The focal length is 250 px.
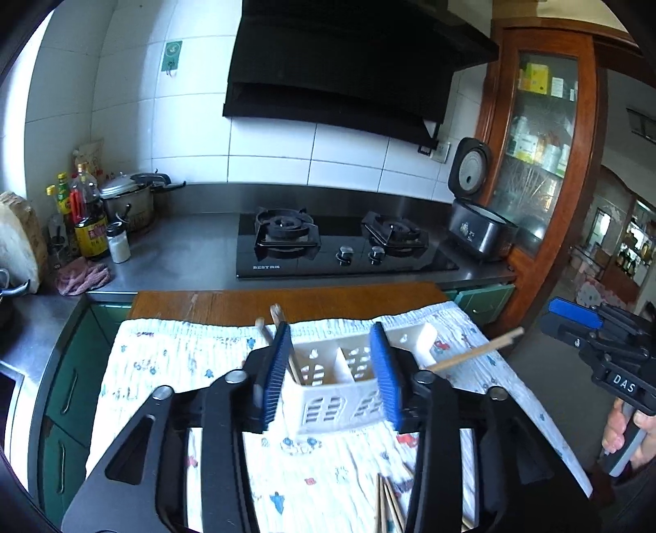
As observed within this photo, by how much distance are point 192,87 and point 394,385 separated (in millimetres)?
1042

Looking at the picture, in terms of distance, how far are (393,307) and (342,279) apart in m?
0.163

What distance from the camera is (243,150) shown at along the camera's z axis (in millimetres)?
856

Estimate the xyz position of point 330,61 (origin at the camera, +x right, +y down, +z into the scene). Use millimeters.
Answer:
(-1, -708, 672)

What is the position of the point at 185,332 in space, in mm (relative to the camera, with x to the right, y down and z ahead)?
(-268, 124, 398)

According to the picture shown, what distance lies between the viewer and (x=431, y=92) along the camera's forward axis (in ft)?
2.670

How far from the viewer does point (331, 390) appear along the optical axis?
0.733ft

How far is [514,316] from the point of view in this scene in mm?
938

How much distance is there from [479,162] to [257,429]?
1.288 m

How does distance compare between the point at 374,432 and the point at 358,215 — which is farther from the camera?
the point at 358,215

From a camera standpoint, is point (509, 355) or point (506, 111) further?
point (509, 355)

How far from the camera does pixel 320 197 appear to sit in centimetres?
102.6

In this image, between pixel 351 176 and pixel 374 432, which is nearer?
pixel 374 432

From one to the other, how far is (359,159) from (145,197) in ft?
2.807

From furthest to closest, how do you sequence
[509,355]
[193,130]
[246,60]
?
[509,355] > [193,130] > [246,60]

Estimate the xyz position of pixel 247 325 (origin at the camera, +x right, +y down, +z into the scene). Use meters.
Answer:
(-0.159, 0.114, 0.453)

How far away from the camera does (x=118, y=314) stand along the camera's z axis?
47.0 centimetres

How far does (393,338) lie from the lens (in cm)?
30.8

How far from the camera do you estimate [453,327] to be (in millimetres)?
530

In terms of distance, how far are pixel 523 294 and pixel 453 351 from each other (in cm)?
75.5

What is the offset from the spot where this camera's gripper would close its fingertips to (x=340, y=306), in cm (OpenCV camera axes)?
(2.2, 5.6, 42.5)

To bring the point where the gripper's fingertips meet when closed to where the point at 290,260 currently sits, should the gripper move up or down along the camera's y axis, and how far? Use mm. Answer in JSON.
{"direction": "up", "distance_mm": 46}

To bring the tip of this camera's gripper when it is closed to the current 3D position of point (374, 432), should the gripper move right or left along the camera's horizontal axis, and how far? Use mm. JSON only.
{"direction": "right", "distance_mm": 62}

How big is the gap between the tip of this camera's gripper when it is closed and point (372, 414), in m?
0.236

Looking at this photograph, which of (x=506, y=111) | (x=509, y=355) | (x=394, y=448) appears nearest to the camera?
(x=394, y=448)

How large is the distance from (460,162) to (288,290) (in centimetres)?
91.5

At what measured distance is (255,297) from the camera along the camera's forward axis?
1.740ft
